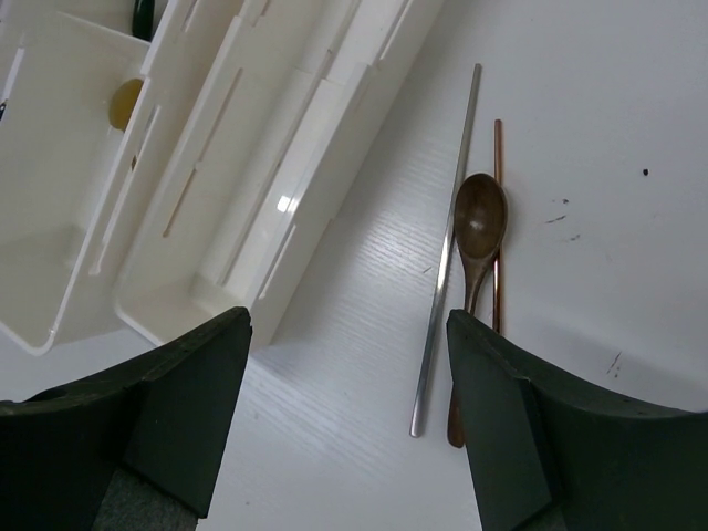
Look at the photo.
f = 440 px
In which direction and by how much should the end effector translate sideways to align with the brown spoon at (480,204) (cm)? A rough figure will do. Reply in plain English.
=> My estimate is 7 centimetres to the right.
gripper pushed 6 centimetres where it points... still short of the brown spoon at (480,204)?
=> yep
